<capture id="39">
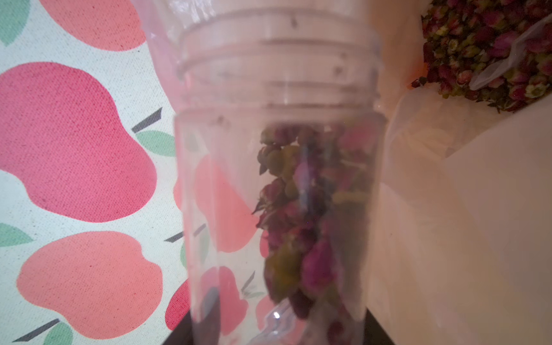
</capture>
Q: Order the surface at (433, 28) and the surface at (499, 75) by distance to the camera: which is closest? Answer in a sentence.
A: Checking the surface at (433, 28) against the surface at (499, 75), the one with less depth is the surface at (499, 75).
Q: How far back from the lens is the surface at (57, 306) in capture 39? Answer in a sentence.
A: Measured from the camera, the surface at (57, 306) in capture 39 is 11.6 in away.
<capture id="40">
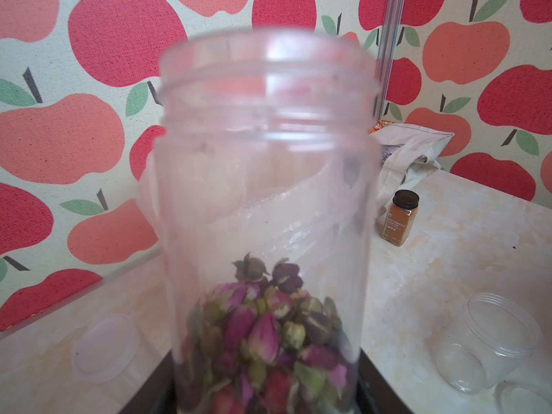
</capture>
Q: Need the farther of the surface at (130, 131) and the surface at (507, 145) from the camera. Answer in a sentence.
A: In terms of distance to the camera, between the surface at (130, 131) and the surface at (507, 145) the larger belongs to the surface at (507, 145).
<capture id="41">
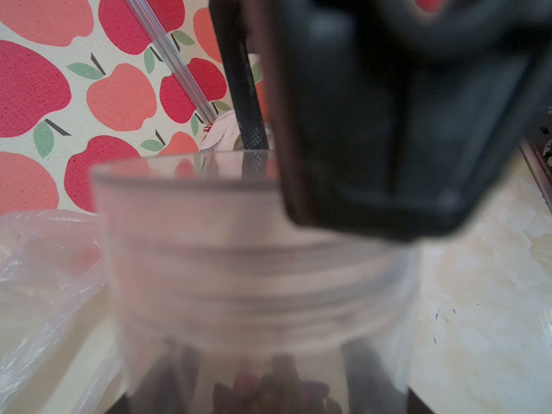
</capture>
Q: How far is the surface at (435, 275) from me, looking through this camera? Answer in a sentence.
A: The surface at (435, 275) sits 11.2 in from the camera.
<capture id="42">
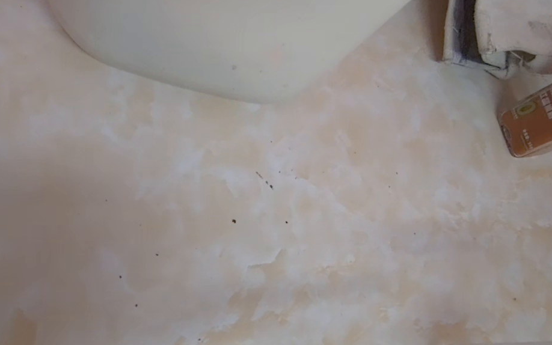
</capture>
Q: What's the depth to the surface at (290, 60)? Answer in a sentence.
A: Measured from the camera, the surface at (290, 60) is 8.7 in away.
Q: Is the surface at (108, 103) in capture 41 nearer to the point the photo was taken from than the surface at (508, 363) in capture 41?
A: Nope
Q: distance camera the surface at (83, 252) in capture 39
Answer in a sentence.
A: From the lens, the surface at (83, 252) in capture 39 is about 11.5 in away.
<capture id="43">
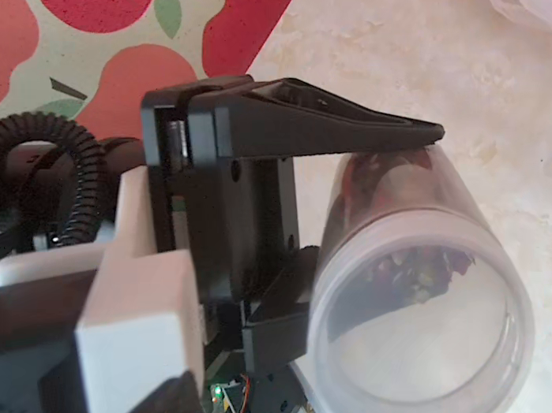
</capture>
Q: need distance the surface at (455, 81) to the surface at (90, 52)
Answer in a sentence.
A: The actual distance between the surface at (455, 81) and the surface at (90, 52) is close to 17.7 in.
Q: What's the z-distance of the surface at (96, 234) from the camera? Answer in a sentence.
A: From where the picture was taken, the surface at (96, 234) is about 8.1 in away.
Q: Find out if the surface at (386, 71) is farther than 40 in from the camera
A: Nope
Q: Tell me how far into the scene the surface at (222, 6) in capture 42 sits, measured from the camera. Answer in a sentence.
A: Looking through the camera, the surface at (222, 6) in capture 42 is about 7.1 in away.
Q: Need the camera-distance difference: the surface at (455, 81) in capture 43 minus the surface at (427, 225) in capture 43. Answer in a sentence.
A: The additional distance from the camera to the surface at (455, 81) in capture 43, beyond the surface at (427, 225) in capture 43, is 14.2 in.
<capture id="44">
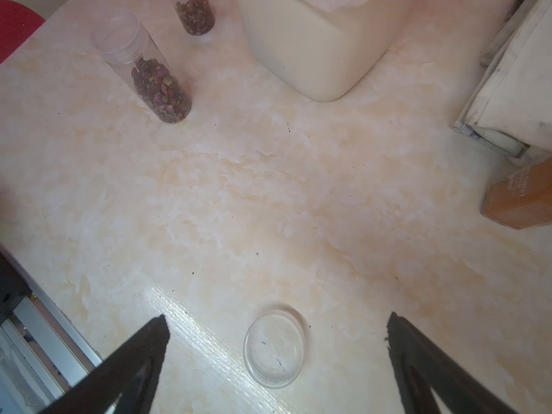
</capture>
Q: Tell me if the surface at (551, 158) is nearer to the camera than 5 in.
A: Nope
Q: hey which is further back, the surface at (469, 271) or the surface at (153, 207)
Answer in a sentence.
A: Depth comparison of the surface at (469, 271) and the surface at (153, 207): the farther is the surface at (153, 207).
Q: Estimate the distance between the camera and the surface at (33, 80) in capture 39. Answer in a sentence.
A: The surface at (33, 80) in capture 39 lies at roughly 9.1 in from the camera.
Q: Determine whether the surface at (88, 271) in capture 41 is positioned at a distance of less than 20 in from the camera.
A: Yep
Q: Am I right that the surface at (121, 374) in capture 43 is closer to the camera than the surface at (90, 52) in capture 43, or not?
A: Yep
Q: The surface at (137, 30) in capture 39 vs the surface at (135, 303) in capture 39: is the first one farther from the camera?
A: Nope
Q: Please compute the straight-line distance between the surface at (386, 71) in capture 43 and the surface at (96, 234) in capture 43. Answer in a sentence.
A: The segment joining the surface at (386, 71) in capture 43 and the surface at (96, 234) in capture 43 has a length of 16.3 in.
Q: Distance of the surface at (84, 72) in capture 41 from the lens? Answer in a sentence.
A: The distance between the lens and the surface at (84, 72) in capture 41 is 20.2 in.
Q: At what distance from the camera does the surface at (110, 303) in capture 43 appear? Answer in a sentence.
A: The surface at (110, 303) in capture 43 appears at a camera distance of 5.3 in.
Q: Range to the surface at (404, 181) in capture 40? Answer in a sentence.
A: The depth of the surface at (404, 181) in capture 40 is 21.7 in.
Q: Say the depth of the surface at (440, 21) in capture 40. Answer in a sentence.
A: In camera coordinates, the surface at (440, 21) in capture 40 has a depth of 24.6 in.
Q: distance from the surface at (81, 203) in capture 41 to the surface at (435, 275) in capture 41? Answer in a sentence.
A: Going straight from the surface at (81, 203) in capture 41 to the surface at (435, 275) in capture 41 covers 26.0 in.
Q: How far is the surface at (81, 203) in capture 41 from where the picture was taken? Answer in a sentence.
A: The depth of the surface at (81, 203) in capture 41 is 19.6 in.
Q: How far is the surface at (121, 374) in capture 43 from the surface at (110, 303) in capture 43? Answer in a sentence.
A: The surface at (121, 374) in capture 43 and the surface at (110, 303) in capture 43 are 0.6 in apart.
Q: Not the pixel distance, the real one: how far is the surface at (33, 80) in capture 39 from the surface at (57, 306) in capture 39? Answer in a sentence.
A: The Euclidean distance from the surface at (33, 80) in capture 39 to the surface at (57, 306) in capture 39 measures 10.7 in.
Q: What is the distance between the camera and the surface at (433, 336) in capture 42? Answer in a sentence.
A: The camera is separated from the surface at (433, 336) in capture 42 by 11.1 in.
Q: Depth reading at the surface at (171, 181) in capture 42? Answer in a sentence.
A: The distance from the camera to the surface at (171, 181) in capture 42 is 8.9 in.
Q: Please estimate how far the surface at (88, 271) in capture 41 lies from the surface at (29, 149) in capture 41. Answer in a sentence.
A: The real-world distance between the surface at (88, 271) in capture 41 and the surface at (29, 149) in capture 41 is approximately 16.6 in.
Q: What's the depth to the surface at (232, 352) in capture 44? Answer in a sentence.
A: The distance from the camera to the surface at (232, 352) in capture 44 comes out to 10.2 in.
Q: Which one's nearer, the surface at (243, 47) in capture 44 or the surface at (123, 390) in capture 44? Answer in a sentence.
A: In the comparison between the surface at (243, 47) in capture 44 and the surface at (123, 390) in capture 44, the closer to the camera is the surface at (123, 390) in capture 44.
